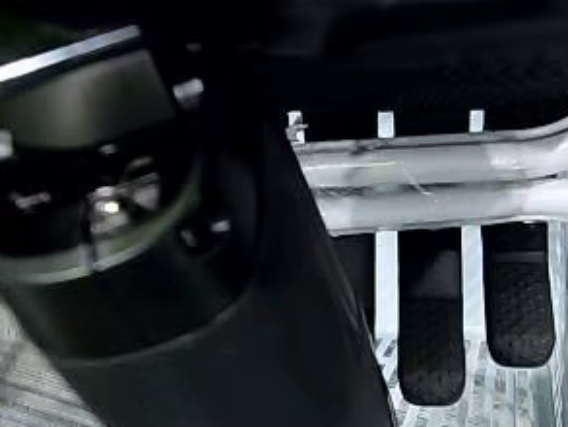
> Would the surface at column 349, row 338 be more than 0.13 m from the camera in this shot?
No.
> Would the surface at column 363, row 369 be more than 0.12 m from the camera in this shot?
No.
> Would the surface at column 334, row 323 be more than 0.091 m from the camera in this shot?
No.
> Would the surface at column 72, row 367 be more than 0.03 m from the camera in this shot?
Yes.
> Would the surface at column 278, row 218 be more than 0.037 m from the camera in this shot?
Yes.
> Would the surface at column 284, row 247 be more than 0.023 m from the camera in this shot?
Yes.
